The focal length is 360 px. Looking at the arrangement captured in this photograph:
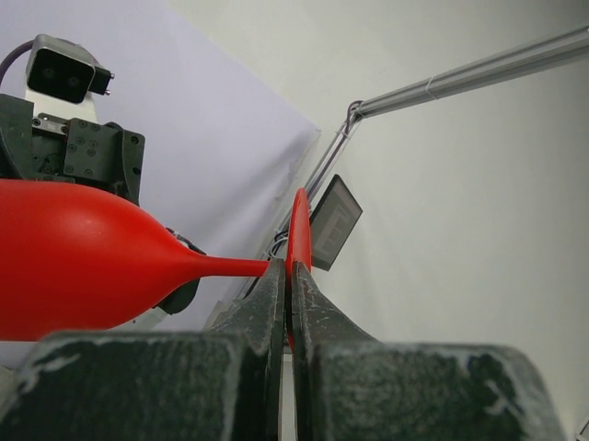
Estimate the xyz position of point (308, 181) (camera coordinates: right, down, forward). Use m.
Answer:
(0.037, -0.101, 0.879)

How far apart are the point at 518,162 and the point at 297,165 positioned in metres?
0.875

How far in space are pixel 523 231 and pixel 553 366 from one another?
2.086 ft

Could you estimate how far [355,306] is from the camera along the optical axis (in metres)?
1.106

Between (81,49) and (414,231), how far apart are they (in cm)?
104.2

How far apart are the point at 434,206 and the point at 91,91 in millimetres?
1076

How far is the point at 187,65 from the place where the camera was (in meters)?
0.840

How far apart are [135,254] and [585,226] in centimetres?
185.6

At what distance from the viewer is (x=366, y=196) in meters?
1.080

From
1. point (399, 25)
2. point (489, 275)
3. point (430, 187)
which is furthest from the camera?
point (489, 275)

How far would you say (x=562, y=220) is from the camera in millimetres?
1432

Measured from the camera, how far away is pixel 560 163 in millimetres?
1391

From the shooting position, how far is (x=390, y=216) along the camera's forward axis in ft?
3.670

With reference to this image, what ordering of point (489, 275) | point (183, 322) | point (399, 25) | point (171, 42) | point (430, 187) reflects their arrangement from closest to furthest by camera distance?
point (171, 42) → point (183, 322) → point (399, 25) → point (430, 187) → point (489, 275)

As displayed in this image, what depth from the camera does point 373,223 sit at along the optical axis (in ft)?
3.607

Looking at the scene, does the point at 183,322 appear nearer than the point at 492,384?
No

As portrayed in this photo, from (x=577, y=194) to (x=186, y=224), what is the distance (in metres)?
1.530

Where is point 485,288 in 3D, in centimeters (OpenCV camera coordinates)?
(69.9, 23.8, 130.5)

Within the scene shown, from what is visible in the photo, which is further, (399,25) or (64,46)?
(399,25)

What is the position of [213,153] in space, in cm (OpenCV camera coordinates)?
(-19.6, -17.0, 88.5)

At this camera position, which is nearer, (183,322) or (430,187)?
(183,322)

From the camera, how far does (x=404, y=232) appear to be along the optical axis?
114.5 centimetres

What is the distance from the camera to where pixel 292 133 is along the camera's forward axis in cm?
95.4
